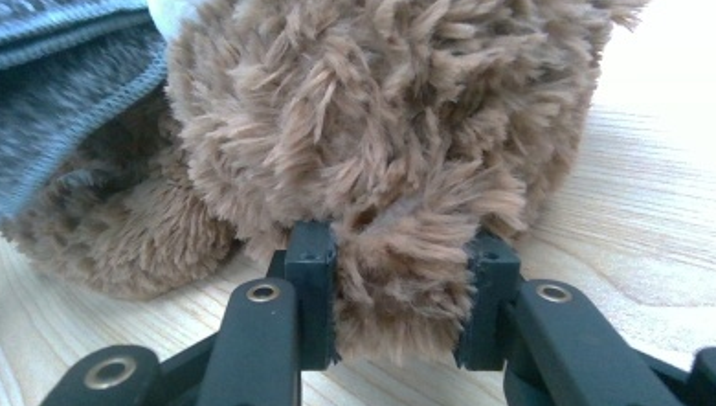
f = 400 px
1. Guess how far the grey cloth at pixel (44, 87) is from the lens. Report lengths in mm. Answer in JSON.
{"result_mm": 131}
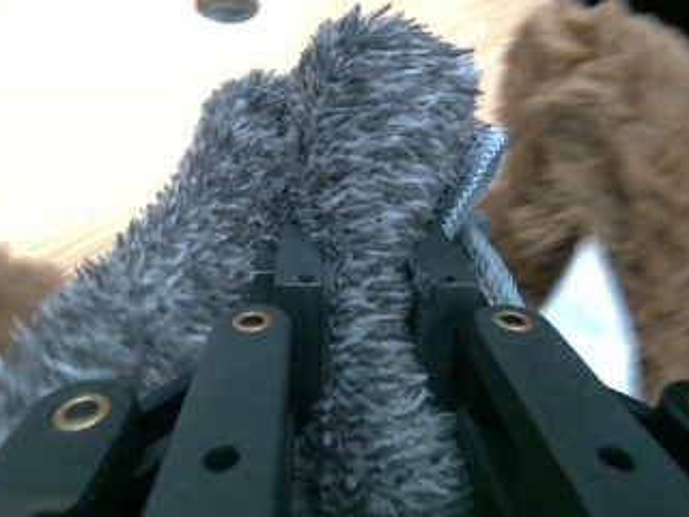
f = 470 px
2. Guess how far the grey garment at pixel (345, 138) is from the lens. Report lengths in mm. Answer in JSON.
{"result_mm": 96}
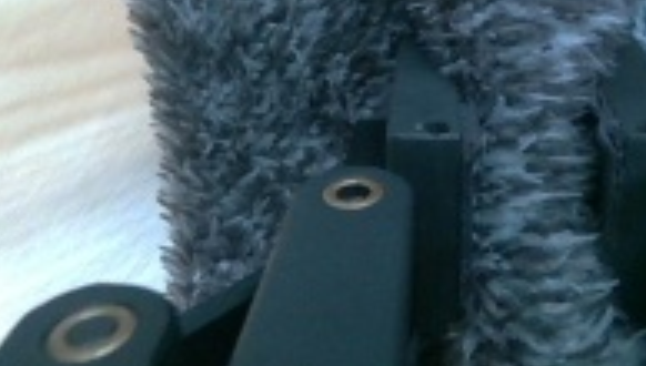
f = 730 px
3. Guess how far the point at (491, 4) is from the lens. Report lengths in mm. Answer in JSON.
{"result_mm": 90}
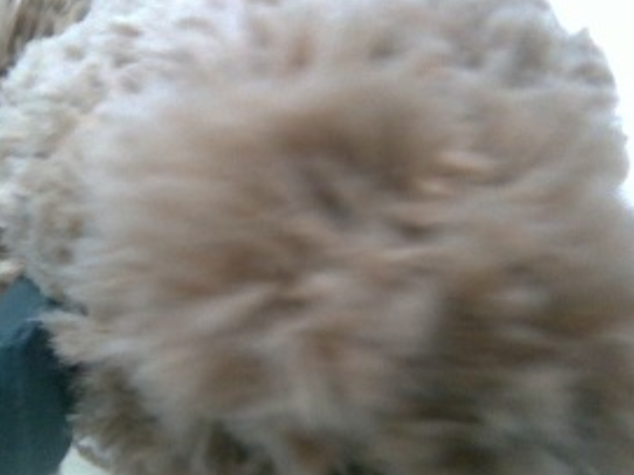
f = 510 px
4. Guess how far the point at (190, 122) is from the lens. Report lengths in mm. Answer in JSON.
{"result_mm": 67}
